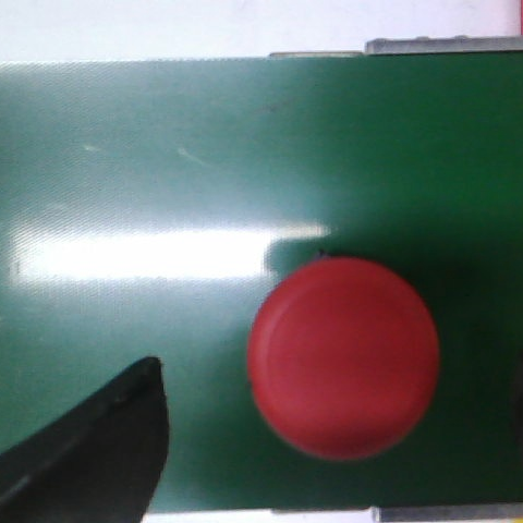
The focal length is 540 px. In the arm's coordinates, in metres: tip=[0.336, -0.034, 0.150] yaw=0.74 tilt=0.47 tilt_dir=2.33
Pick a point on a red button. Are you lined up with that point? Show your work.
Red button: at (344, 338)
Where the gripper would land: (351, 394)
Offset right in the picture ≈ -0.001 m
Offset up in the picture ≈ 0.013 m
Picture right, in the arm's axes = (cos(yaw), sin(yaw)) = (cos(0.74), sin(0.74)) = (0.738, 0.674)
Picture up, in the arm's axes = (-sin(yaw), cos(yaw)) = (-0.674, 0.738)
Move = offset right * picture right + offset up * picture up = -0.001 * (0.738, 0.674) + 0.013 * (-0.674, 0.738) = (-0.010, 0.009) m
New position = tip + move = (0.336, -0.034) + (-0.010, 0.009) = (0.326, -0.025) m
Distance to move = sqrt((-0.010)^2 + 0.009^2) = 0.013 m
Lined up (within 0.02 m)? 0.013 < 0.02, so yes
